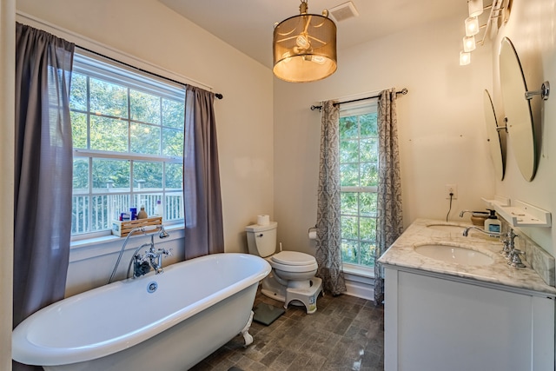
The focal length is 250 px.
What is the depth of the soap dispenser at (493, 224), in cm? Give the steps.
Edges: (492, 209), (492, 235)
True span ≈ 18.4 cm
Apparent span = 235 − 209 = 26 px
Distance = focal length × true span ÷ apparent span = 250 × 18.4 ÷ 26 = 176.9 cm
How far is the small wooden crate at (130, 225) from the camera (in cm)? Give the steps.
Edges: (111, 229), (162, 224)
True span ≈ 37.4 cm
Apparent span = √((162 − 111)² + (229 − 224)²) = 51 px
Distance = focal length × true span ÷ apparent span = 250 × 37.4 ÷ 51 = 183.3 cm
